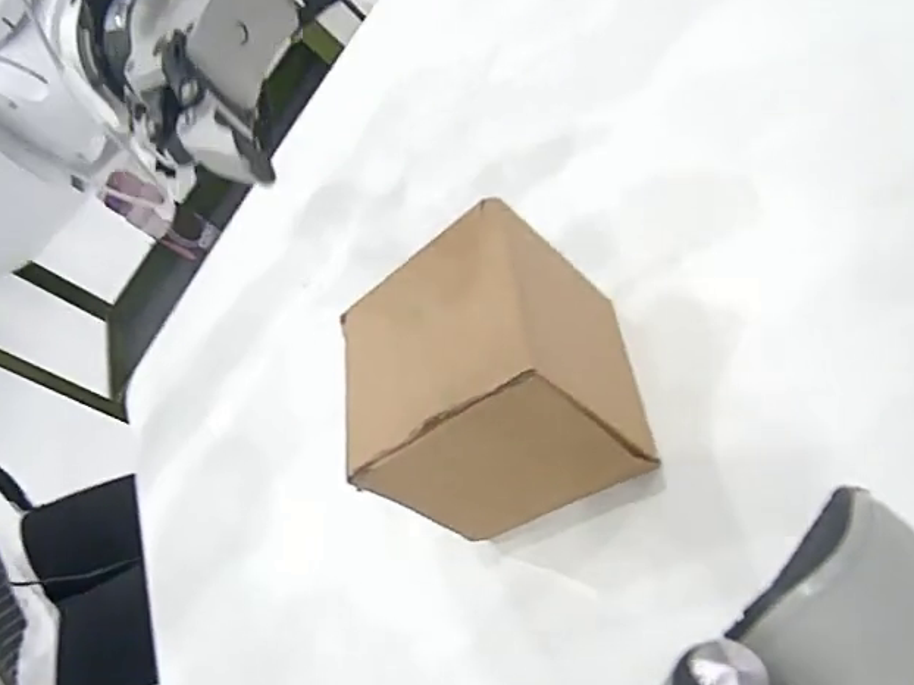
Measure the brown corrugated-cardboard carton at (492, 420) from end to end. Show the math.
Real size ≈ 11.1 cm
Edges: (420, 252), (534, 518)
Apparent size = √((534 - 420)² + (518 - 252)²) = 289 px
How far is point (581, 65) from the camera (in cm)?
36.3
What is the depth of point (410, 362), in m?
0.250
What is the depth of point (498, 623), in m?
0.284
